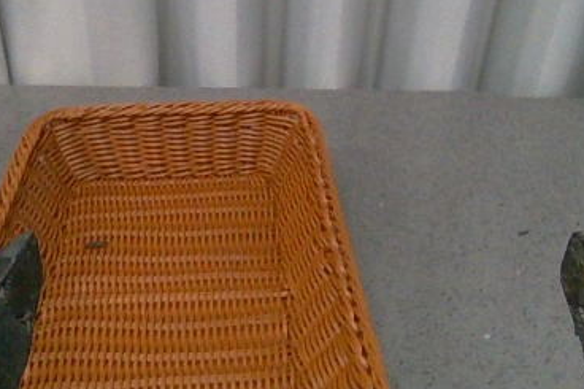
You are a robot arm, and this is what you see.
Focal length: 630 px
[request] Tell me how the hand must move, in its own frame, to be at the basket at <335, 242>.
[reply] 5.4 cm right / 20.7 cm down / 23.0 cm forward.
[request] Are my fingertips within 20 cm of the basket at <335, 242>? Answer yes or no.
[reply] No.
